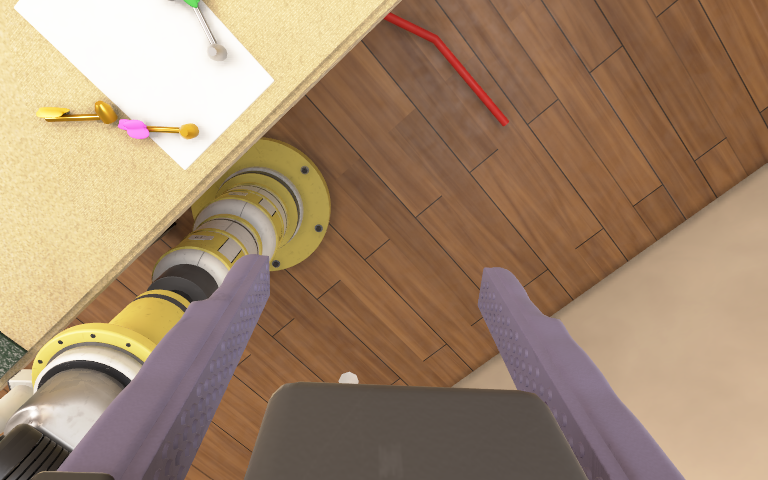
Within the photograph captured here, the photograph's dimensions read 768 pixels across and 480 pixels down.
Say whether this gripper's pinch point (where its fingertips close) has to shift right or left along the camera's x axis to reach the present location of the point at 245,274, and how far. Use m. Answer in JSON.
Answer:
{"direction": "left", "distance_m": 0.043}

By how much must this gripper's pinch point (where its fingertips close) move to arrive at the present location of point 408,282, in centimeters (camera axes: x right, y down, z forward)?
(8.6, 12.9, 131.5)

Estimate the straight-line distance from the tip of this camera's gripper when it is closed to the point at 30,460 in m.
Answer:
0.44

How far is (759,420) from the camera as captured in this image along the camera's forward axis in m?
0.89

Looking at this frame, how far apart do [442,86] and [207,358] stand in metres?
1.28

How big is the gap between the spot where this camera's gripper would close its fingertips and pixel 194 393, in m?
0.09

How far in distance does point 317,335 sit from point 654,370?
102.2 centimetres

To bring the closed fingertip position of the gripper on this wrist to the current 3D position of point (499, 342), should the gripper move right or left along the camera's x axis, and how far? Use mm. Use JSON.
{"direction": "right", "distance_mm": 41}

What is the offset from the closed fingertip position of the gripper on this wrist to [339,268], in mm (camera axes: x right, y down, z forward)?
(-146, 79, 1290)

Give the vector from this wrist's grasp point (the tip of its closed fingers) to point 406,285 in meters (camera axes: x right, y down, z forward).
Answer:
(0.080, 0.139, 1.318)

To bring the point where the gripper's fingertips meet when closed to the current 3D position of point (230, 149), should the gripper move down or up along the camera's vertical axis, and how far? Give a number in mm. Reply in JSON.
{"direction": "up", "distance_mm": 141}

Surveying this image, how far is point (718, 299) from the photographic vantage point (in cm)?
114.4

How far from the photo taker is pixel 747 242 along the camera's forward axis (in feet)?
3.97

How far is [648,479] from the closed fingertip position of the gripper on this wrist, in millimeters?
107

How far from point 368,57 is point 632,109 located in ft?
2.63

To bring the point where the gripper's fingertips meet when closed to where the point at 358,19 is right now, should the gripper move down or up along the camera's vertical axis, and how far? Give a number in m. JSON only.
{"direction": "up", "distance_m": 0.295}

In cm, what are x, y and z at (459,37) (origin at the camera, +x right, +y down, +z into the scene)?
(21.2, -56.9, 122.6)

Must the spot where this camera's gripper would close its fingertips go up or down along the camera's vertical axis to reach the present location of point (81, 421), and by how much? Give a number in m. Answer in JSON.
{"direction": "down", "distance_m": 0.179}

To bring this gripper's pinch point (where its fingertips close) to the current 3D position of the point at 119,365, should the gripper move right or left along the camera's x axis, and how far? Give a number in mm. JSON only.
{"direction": "left", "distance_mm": 309}

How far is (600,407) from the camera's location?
3.74 inches
